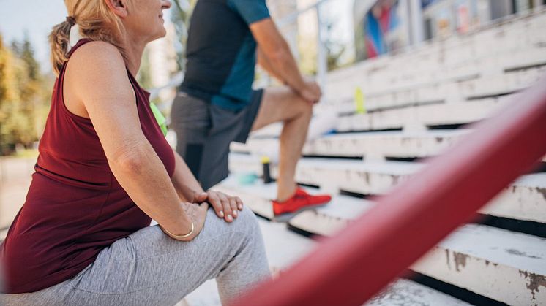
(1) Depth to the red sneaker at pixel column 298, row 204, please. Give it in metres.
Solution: Estimated at 2.068 m.
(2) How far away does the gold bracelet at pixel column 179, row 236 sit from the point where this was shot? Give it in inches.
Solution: Approximately 45.1 in.
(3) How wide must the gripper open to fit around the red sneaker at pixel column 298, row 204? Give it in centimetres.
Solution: Looks like 9.5 cm.
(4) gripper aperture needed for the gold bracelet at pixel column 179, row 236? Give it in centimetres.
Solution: 6.4 cm wide.
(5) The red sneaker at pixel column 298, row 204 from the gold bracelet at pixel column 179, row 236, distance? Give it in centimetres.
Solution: That's roughly 97.5 cm.
